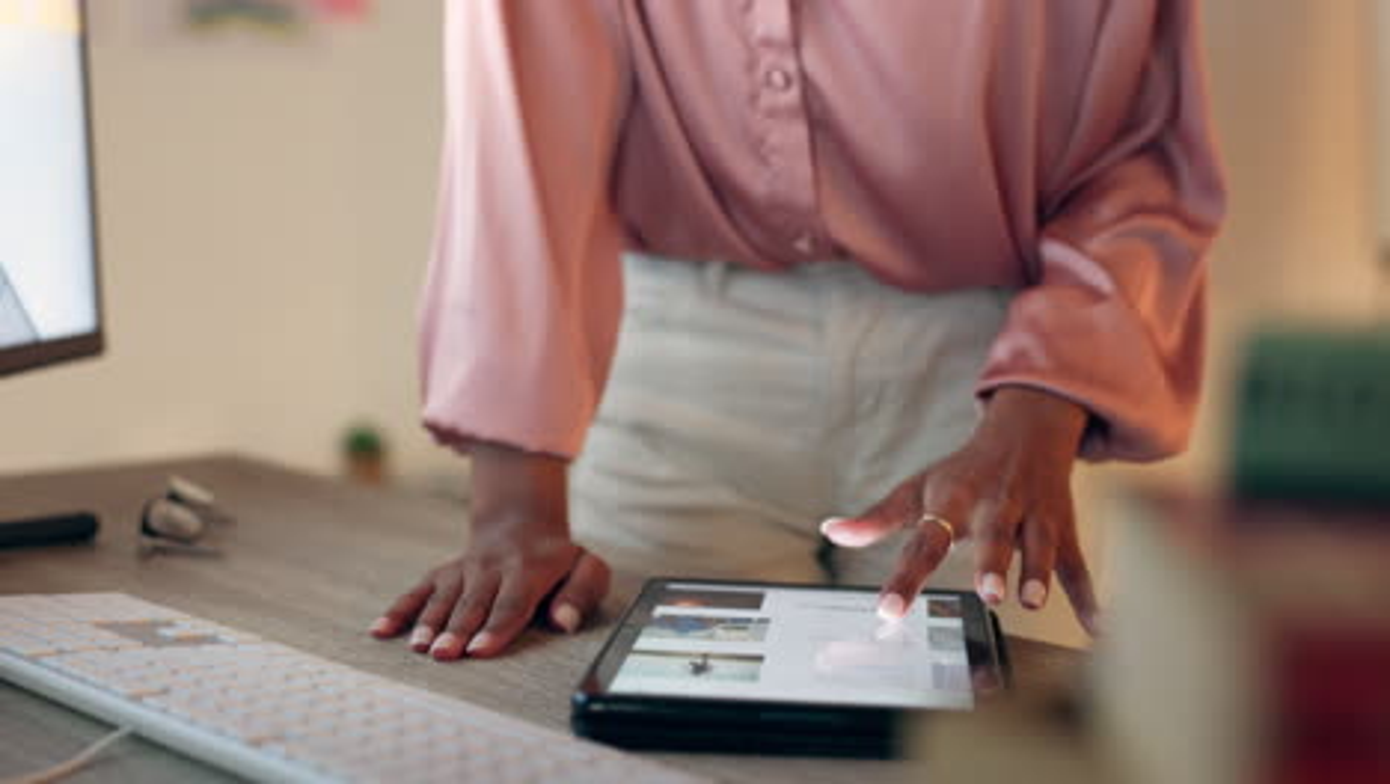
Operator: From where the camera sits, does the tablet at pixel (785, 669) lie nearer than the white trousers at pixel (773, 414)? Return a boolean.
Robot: True
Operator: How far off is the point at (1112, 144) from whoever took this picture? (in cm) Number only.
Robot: 173.5
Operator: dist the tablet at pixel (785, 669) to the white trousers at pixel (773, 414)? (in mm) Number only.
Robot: 471
